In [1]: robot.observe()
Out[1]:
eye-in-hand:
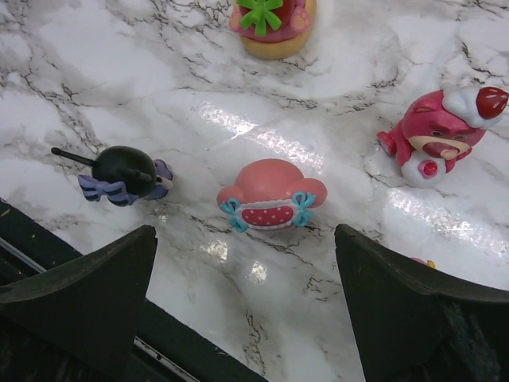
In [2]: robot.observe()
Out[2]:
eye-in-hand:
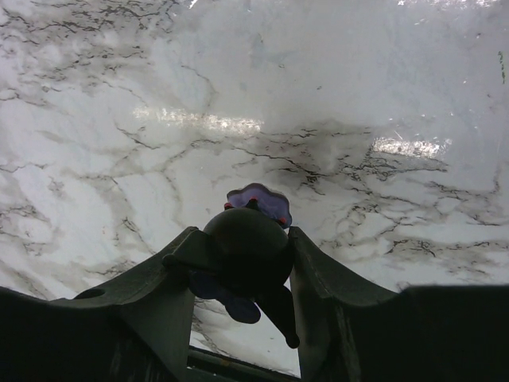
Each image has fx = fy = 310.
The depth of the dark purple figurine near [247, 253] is 12.0 cm.
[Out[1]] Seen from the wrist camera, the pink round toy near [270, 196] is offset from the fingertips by 1.3 cm right.
